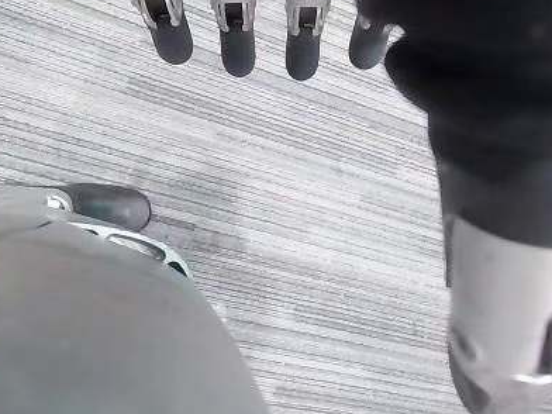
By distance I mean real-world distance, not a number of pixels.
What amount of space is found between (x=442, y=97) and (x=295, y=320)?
607mm

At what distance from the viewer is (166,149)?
57.6 cm

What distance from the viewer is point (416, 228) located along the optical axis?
2.259 ft

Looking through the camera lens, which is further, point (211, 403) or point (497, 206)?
point (211, 403)

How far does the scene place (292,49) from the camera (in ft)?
0.56

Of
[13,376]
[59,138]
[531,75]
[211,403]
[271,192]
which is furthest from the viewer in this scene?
[271,192]

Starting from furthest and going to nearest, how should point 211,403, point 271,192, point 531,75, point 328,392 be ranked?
point 328,392
point 271,192
point 211,403
point 531,75

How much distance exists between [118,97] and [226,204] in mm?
200

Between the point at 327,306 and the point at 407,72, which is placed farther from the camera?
the point at 327,306

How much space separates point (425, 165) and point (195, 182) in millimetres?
367

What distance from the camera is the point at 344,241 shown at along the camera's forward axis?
655mm

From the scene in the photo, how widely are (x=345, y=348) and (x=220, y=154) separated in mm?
351

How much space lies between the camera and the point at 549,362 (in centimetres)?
8.1

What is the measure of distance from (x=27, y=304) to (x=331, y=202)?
531mm

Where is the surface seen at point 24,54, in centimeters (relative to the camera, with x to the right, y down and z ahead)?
(-30.9, -18.9, 52.3)

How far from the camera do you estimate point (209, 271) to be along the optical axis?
0.60 metres

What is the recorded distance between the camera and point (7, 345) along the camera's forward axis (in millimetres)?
120

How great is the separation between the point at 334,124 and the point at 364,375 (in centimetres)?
38.7

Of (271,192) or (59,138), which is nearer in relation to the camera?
(59,138)

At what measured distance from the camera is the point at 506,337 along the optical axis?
3.18 inches

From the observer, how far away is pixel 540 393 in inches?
3.43

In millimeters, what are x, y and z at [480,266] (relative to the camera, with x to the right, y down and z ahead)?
(36, 10, 76)

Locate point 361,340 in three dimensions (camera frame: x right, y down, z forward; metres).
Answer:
(0.133, 0.203, 0.678)
